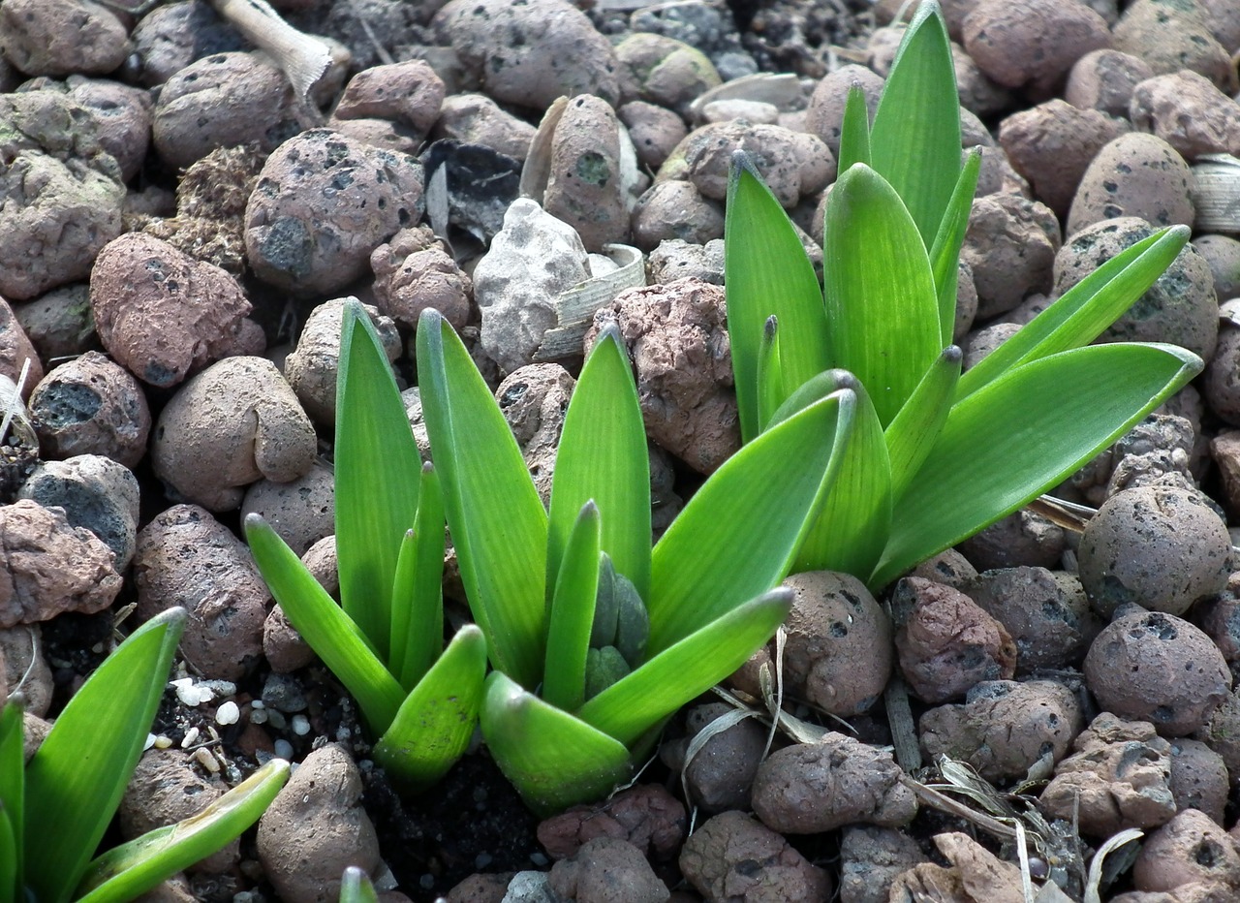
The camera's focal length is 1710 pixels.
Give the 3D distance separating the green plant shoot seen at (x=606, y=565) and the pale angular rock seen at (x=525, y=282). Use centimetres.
7.5 centimetres

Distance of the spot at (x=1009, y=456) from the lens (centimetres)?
26.4 centimetres

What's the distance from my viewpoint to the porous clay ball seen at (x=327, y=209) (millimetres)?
306 millimetres

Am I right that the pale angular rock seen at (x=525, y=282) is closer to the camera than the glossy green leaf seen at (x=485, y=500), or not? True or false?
False

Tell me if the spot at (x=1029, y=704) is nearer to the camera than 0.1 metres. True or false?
False

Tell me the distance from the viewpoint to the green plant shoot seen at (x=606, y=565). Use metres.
0.245 metres

